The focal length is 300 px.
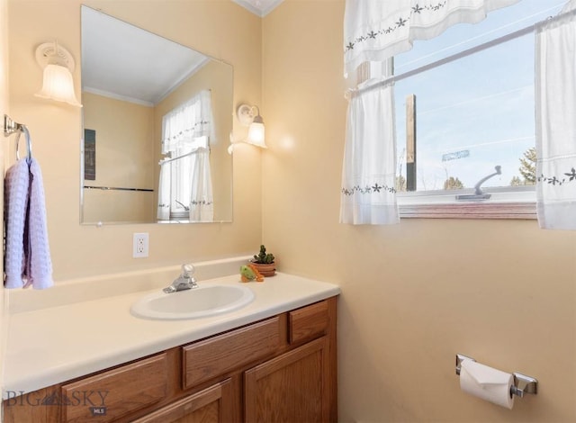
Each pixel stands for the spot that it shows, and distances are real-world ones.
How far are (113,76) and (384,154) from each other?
1.25 m

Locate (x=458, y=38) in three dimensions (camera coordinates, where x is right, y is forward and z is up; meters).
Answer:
(0.66, 1.16, 0.67)

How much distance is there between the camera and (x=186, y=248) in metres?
1.58

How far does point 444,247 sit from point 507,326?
313 millimetres

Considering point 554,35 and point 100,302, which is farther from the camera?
point 100,302

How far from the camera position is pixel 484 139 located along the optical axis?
3.59 ft

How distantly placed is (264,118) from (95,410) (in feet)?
5.26

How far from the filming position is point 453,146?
117 centimetres

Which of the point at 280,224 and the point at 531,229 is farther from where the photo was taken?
the point at 280,224

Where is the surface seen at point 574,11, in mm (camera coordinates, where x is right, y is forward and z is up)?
(778, 813, 543)

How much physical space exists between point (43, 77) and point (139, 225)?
2.24 feet

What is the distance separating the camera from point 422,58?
4.15ft

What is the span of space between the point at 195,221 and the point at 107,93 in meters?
0.72

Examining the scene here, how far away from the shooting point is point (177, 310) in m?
1.34

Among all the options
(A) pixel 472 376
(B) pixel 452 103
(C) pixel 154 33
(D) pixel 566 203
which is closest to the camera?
(D) pixel 566 203

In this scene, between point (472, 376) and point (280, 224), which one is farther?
point (280, 224)

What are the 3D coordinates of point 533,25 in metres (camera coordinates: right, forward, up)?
(0.77, 0.94, 0.58)

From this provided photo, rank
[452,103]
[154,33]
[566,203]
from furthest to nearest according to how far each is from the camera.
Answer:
[154,33]
[452,103]
[566,203]

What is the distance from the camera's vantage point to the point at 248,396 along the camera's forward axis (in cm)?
110

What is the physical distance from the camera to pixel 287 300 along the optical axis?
1.25m

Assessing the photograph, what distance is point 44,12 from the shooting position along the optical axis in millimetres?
1166

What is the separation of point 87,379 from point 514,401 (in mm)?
1295

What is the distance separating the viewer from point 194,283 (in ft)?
4.65
